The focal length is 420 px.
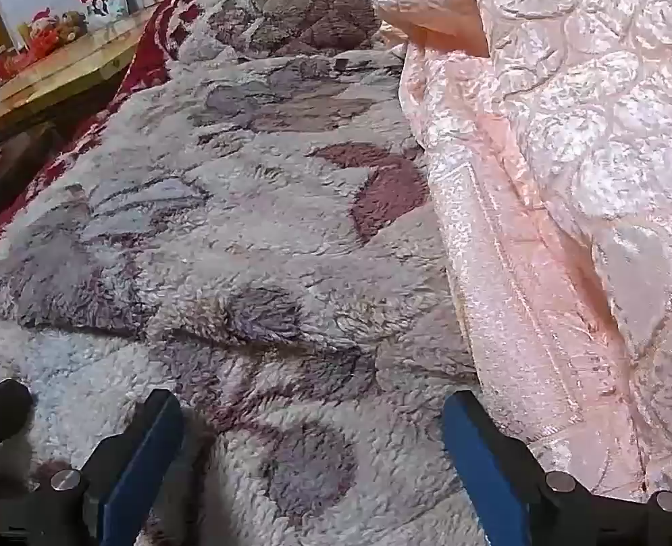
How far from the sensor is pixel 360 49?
35.0 cm

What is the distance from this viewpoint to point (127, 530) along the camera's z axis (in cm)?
6.2

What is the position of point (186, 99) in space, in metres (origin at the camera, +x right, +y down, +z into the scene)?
(-0.107, -0.129, 0.274)

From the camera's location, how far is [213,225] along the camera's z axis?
0.519 feet

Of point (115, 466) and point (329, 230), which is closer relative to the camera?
point (115, 466)

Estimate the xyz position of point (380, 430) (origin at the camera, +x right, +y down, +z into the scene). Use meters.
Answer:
(0.012, 0.040, 0.102)

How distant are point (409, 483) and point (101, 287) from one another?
0.120 metres

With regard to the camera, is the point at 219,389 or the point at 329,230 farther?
the point at 329,230

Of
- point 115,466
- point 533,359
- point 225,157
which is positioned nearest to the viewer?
point 115,466

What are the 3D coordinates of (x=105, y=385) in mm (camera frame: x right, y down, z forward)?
(-72, 34, 112)

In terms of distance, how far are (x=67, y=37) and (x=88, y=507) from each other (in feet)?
8.495

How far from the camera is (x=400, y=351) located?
11.4 centimetres

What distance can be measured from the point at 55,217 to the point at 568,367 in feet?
0.766

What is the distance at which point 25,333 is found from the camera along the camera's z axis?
5.08 inches

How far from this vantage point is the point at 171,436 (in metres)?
0.093

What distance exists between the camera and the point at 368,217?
153 mm

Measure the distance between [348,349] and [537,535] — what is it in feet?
0.239

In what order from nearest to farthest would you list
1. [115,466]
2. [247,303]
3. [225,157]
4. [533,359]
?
[115,466]
[533,359]
[247,303]
[225,157]

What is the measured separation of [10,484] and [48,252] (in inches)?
4.19

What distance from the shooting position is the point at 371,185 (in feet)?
0.555

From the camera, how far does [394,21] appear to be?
21.6cm

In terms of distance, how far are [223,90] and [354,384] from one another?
25.0 centimetres

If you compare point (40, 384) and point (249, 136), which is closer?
point (40, 384)
